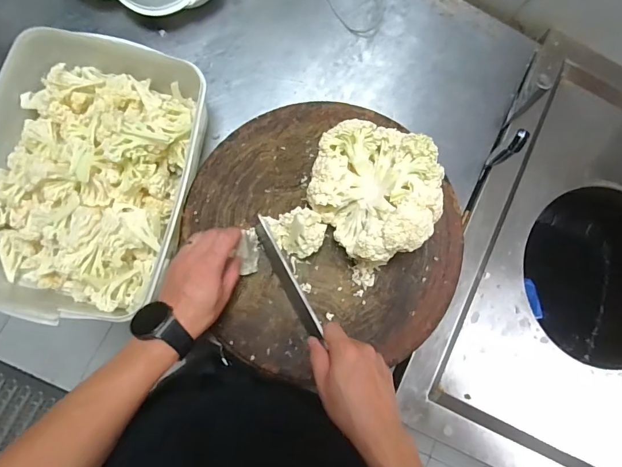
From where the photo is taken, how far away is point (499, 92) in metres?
0.738

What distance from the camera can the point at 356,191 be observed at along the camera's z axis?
0.524 m

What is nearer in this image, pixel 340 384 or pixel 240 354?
pixel 340 384

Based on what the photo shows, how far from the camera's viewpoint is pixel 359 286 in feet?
1.875

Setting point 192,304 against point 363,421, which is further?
point 192,304

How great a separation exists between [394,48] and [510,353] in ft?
1.978

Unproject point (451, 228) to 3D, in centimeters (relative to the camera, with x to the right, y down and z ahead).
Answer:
(22.2, -0.8, 60.3)

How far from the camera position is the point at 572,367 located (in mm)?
694

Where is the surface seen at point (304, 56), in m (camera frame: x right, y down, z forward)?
(-0.011, -0.328, 0.723)

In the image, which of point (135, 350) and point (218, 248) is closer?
point (135, 350)

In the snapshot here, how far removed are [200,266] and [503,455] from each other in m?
0.582

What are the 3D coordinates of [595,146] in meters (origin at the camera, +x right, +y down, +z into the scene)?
(0.587, -0.178, 0.772)

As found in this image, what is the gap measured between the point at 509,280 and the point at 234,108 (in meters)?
0.583

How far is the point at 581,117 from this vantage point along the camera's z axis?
2.449 ft

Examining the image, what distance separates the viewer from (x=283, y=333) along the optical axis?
556 mm

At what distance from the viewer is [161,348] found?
0.429 m

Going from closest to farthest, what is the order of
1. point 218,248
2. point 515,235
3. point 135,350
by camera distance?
1. point 135,350
2. point 218,248
3. point 515,235

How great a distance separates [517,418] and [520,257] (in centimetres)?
28.1

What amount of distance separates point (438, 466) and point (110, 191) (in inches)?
56.06

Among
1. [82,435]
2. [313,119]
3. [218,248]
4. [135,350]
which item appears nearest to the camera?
[82,435]

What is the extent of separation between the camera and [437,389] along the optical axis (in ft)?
2.086

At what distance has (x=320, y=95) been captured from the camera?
0.707m

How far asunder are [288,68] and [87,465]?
642 millimetres
